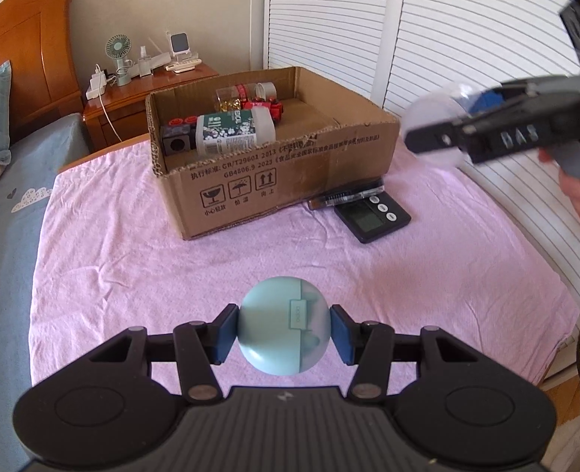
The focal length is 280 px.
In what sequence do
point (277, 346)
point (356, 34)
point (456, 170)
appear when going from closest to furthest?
1. point (277, 346)
2. point (456, 170)
3. point (356, 34)

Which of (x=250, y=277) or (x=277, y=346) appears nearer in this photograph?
(x=277, y=346)

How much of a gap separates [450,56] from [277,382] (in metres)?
0.645

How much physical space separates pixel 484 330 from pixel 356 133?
220 mm

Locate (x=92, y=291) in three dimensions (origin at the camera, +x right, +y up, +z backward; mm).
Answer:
(-180, -50, -204)

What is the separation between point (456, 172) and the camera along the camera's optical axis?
0.346 metres

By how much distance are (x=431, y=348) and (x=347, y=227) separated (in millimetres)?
197

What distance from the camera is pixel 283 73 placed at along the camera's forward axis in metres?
0.415

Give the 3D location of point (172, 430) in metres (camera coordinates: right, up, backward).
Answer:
(-0.024, -0.040, -0.043)

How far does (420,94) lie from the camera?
1.783ft

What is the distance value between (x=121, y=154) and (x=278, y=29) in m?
1.015

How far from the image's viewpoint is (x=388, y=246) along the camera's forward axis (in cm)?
25.5

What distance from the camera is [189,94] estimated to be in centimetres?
36.6

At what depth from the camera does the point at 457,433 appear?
3.8cm

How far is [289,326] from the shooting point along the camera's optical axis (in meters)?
0.134

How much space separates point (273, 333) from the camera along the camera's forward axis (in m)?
0.132

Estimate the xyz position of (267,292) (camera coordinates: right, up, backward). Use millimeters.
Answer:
(-12, -30, -147)

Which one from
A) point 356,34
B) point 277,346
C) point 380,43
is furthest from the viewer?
point 356,34

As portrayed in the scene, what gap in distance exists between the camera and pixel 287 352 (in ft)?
0.420

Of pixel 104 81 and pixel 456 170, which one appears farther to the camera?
pixel 104 81

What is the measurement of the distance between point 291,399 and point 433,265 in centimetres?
23.2

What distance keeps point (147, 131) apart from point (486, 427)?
1004 millimetres

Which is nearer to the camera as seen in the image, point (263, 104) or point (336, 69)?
point (263, 104)
